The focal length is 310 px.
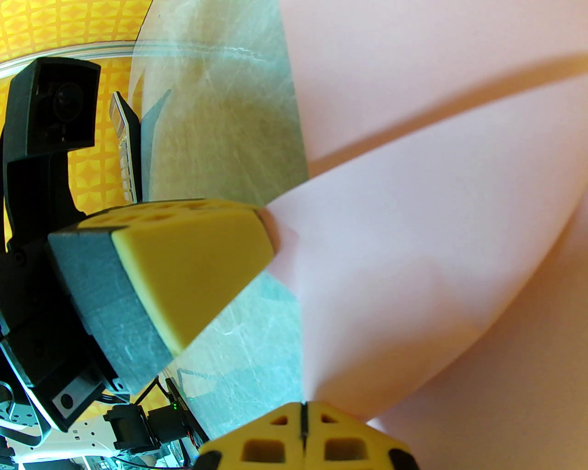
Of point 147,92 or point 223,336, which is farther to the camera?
point 147,92

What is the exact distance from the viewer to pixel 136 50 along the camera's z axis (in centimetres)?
45.7

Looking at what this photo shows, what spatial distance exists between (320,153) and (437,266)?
0.164 ft

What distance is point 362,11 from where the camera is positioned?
0.07 metres

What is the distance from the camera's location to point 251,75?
11.6 centimetres

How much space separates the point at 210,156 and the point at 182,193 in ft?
0.22

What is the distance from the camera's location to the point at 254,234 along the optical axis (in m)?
0.08

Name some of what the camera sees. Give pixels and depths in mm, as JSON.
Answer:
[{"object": "paper", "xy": [414, 230], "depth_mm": 66}]

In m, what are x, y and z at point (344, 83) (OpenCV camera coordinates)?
(0.013, -0.049, 0.078)

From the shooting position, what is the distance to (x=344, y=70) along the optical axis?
77 mm

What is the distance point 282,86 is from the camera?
0.10 metres

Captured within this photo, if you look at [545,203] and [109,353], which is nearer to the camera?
[545,203]

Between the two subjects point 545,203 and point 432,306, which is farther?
point 432,306

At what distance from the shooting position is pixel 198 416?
0.36m

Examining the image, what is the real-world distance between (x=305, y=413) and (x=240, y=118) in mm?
121

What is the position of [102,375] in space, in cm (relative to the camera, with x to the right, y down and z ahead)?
(-7.4, 4.5, 8.9)

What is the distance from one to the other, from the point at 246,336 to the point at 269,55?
136mm

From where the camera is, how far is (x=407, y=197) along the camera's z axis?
0.07 meters
